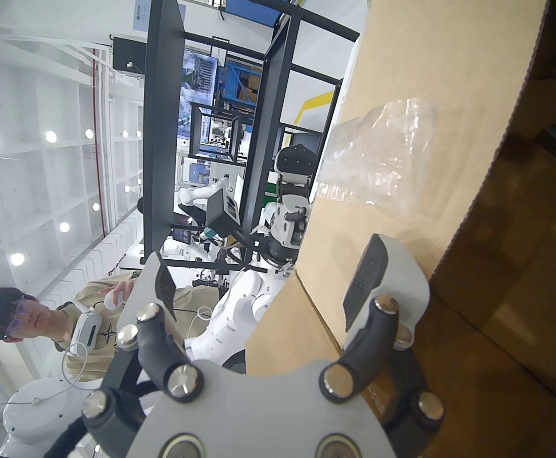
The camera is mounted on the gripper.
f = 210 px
> Need depth of the spot at (57, 178) from the camera. A rough figure will do. Reply in plain English.
I'd say 3140 millimeters.
> I want the one farther from the camera, the spot at (485, 389) or the spot at (273, 89). Reply in plain English.
My answer is the spot at (273, 89).
> closer one? the spot at (402, 165) / the spot at (329, 15)
Reply in plain English.
That's the spot at (402, 165).
> Give me the depth of the spot at (123, 103). A rough figure will do. Reply in plain English.
That's 4140 millimeters.
> How far from the camera would you say the spot at (404, 118) is? A rough figure will do. Reply in plain English.
That's 103 millimeters.
> Could you tell me how far apart the spot at (273, 89) and the spot at (404, 118) really are? A rough figure will do. Reply in plain English.
The distance is about 659 millimeters.
